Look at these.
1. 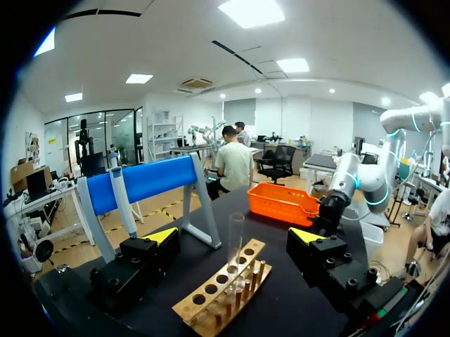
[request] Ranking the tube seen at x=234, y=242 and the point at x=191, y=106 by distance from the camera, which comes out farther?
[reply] point at x=191, y=106
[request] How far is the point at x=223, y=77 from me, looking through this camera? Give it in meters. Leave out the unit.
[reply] 3.34
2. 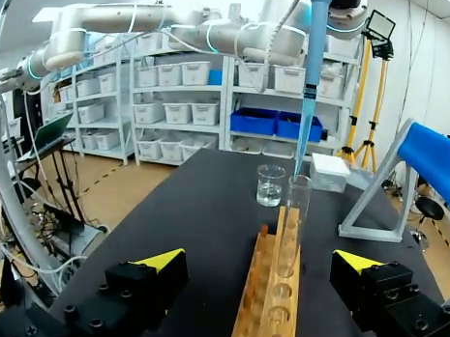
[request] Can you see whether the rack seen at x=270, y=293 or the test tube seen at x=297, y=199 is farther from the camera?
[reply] rack
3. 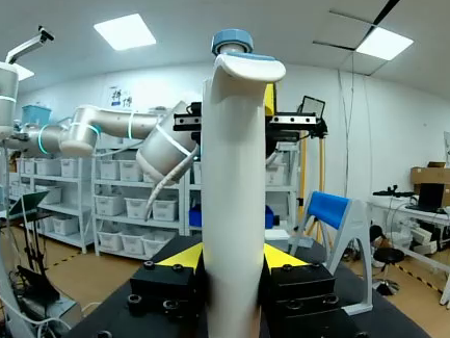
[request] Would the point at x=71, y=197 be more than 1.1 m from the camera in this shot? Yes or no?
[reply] Yes.
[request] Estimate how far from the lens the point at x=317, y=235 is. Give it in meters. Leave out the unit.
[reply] 2.22
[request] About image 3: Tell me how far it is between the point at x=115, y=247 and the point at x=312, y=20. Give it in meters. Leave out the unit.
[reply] 3.29
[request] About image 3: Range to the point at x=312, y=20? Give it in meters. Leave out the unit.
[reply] 1.74
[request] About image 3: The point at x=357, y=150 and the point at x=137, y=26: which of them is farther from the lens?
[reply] point at x=357, y=150
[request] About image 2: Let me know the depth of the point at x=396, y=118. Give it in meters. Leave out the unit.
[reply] 1.75
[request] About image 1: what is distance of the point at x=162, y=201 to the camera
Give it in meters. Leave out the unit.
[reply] 2.33
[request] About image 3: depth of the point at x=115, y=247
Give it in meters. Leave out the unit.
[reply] 2.23
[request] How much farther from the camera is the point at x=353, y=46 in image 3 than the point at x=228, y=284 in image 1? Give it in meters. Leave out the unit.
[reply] 1.81
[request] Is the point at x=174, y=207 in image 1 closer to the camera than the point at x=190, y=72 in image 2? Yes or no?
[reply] No.
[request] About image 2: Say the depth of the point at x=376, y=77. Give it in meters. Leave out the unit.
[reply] 1.67
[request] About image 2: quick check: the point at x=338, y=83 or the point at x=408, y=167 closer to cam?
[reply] point at x=408, y=167
